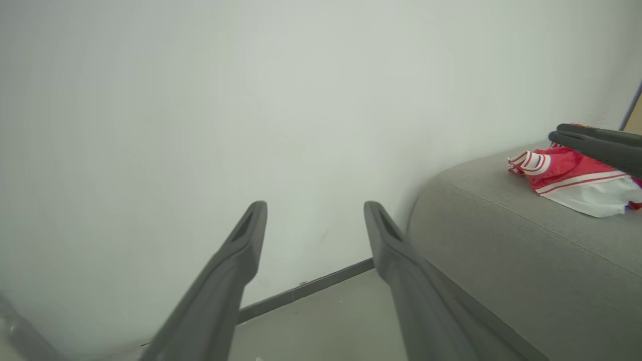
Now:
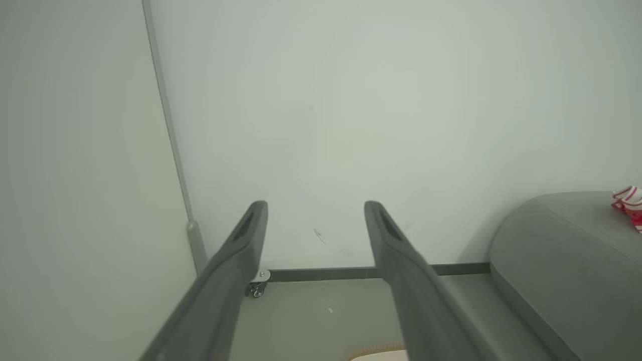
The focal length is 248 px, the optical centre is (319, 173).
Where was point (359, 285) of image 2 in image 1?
[286, 314]
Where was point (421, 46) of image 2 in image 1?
[296, 21]
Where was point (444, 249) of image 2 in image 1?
[367, 244]
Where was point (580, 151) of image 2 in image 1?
[468, 121]
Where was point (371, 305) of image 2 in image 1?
[304, 335]
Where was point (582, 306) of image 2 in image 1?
[505, 279]
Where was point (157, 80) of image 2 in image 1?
out of view
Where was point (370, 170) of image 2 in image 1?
[268, 183]
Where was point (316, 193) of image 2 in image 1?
[203, 228]
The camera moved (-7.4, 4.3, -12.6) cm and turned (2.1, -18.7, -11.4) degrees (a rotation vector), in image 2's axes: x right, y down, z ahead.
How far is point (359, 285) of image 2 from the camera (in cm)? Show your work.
In image 1: (286, 314)
Lens distortion: small
Corrected for the turn = (286, 314) rotated by (-2.1, 18.7, 11.4) degrees = (338, 324)
Shift in y = 324 - 285 = 39 px
Pixels from centre = 324 - 173 = 151 px
Depth = (focal length * move down - pixels from centre * move ahead) / shift = (248 * 4.3 - 151 * (-12.6)) / 39 = (1066.4 - (-1902.6)) / 39 = 2969 / 39 = 76.1 cm
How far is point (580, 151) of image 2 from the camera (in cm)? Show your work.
In image 1: (468, 121)
Lens distortion: too large to triangulate
Depth ~ 65.4 cm
